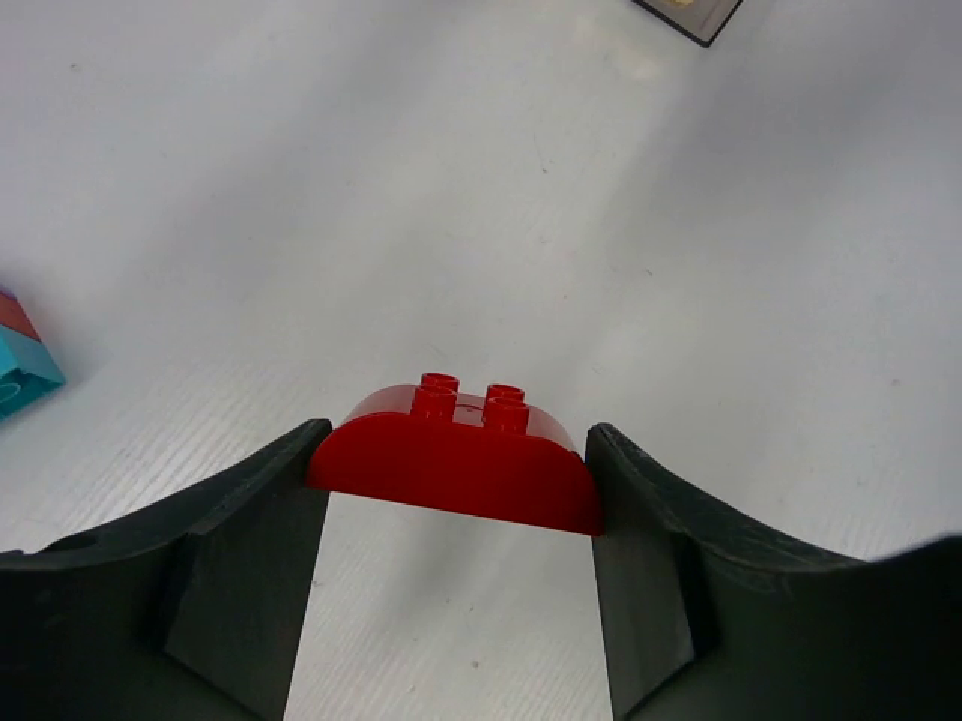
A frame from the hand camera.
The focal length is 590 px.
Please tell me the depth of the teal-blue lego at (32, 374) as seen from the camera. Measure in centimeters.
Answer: About 20.4 centimeters
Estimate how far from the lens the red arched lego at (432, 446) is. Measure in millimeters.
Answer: About 116 millimeters
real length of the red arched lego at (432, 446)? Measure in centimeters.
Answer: About 4.9 centimeters
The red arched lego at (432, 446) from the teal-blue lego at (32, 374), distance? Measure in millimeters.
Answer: About 172 millimeters
